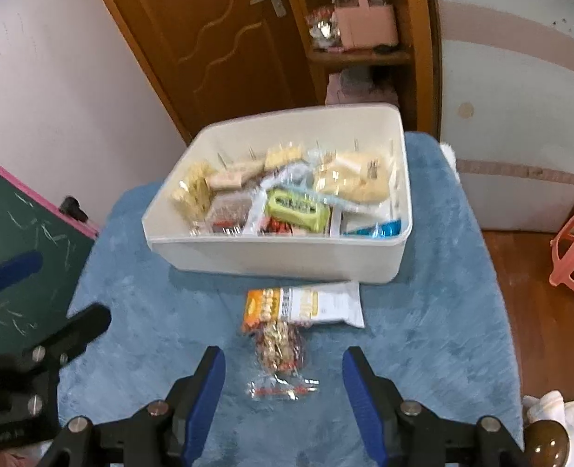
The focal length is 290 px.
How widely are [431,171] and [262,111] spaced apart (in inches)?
50.74

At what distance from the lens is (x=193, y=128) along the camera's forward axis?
62.56 inches

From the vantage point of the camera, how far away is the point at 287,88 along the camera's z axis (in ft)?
4.416

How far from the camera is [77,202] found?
671mm

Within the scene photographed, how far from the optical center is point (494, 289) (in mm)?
243

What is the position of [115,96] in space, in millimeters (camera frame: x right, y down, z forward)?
(-818, -710, 1093)

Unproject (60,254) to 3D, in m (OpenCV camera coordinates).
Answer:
(-0.633, 0.031, 0.611)

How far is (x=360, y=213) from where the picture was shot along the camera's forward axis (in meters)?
0.328

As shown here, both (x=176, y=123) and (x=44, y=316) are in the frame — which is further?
(x=176, y=123)

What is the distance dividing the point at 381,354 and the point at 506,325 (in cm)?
14.1

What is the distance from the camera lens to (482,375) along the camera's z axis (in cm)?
19.5

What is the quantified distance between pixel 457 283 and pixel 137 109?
154.8 cm

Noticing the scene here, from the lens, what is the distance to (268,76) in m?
1.297

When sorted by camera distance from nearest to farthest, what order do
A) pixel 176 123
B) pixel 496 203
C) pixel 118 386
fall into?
pixel 118 386, pixel 496 203, pixel 176 123

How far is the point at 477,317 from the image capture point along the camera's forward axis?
23.2 cm

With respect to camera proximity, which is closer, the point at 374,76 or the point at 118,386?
the point at 118,386

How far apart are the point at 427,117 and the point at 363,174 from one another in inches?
21.28

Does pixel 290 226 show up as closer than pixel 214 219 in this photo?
Yes

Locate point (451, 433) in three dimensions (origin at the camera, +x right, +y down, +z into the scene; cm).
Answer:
(5.0, 5.7, 5.8)

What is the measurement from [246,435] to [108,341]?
10.08 inches

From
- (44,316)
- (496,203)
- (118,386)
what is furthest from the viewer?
(496,203)

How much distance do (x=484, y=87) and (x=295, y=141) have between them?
62.9 centimetres

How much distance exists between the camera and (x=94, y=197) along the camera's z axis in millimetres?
1010
